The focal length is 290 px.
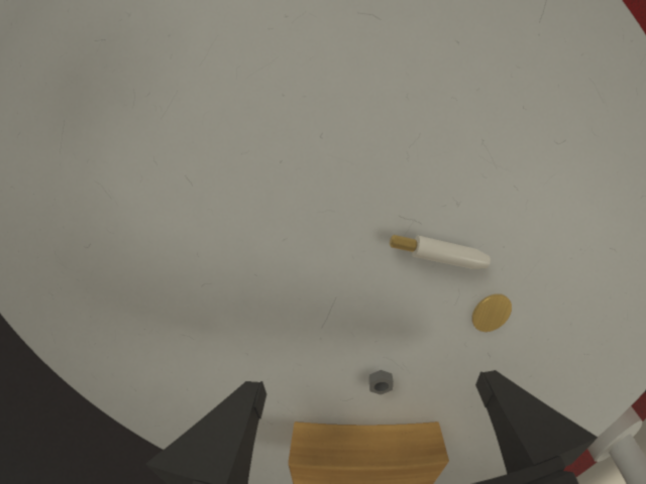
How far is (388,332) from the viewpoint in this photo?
13.9cm

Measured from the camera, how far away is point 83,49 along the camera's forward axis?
9.7 cm

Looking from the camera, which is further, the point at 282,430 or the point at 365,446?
the point at 282,430

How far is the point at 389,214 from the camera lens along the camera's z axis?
118 mm

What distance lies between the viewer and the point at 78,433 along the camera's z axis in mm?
316

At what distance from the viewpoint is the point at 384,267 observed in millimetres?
126

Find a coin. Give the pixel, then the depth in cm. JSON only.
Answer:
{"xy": [492, 313], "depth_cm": 12.9}

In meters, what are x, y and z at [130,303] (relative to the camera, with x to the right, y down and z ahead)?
(-0.116, 0.036, 0.148)

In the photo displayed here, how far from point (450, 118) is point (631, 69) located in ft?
0.42

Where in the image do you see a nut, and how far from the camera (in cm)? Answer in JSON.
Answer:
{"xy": [381, 386], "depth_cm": 15.0}

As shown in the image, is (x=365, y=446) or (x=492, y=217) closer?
(x=492, y=217)

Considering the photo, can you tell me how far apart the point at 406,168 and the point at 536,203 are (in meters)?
0.07

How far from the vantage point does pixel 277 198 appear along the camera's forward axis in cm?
11.9

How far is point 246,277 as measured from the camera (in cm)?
13.4

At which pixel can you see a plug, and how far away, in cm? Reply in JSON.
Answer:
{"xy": [441, 251], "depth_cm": 11.2}

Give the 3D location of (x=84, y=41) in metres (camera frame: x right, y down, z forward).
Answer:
(-0.133, -0.107, 0.095)

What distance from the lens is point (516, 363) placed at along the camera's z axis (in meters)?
0.14

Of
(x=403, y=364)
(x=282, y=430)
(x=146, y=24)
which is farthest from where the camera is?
(x=282, y=430)

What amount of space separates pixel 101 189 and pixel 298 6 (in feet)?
0.42

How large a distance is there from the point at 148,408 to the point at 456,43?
31.4 cm

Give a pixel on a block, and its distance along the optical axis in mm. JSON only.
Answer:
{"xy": [366, 454], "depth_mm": 146}
